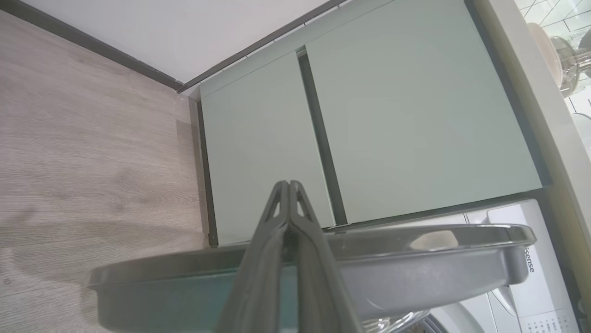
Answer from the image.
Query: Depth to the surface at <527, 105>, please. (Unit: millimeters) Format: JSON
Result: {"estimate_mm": 397}
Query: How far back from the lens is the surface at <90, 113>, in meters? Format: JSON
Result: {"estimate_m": 0.570}
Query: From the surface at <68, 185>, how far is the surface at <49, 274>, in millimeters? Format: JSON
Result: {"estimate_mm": 184}
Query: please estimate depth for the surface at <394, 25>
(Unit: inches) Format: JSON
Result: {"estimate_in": 21.3}
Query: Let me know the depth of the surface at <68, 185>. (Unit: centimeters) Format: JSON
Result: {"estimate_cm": 48.6}
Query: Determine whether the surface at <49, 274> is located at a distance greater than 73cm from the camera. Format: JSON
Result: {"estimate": false}
